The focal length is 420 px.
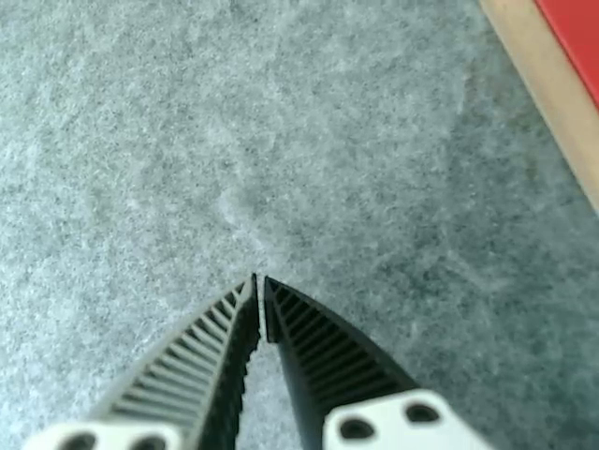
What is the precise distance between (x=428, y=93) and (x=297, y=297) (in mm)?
83

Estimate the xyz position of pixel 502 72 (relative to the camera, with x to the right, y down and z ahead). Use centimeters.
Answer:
(6.5, -4.9, 13.6)

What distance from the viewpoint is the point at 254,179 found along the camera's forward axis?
161 mm

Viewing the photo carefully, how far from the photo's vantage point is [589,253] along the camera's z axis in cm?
12.1

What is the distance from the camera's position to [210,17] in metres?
0.178

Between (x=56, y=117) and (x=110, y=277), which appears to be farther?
(x=56, y=117)

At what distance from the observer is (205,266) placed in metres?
0.164

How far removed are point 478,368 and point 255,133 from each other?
11.1 centimetres

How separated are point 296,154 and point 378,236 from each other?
43 millimetres

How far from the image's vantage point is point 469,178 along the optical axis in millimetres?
135

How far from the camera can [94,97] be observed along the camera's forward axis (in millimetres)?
195

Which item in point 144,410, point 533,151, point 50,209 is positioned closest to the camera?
point 144,410

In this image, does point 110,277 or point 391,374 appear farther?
point 110,277

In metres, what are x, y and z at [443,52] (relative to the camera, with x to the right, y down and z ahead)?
(0.049, -0.059, 0.143)

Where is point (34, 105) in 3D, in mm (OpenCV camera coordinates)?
(-130, -60, 209)

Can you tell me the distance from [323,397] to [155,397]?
0.107 feet

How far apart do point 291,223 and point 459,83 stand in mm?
73

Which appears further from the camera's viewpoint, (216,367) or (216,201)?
(216,201)

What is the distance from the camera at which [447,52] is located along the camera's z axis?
5.60 inches

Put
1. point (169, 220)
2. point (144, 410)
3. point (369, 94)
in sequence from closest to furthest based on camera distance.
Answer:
1. point (144, 410)
2. point (369, 94)
3. point (169, 220)

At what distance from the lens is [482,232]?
0.131 metres

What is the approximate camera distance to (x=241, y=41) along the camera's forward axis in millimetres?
171
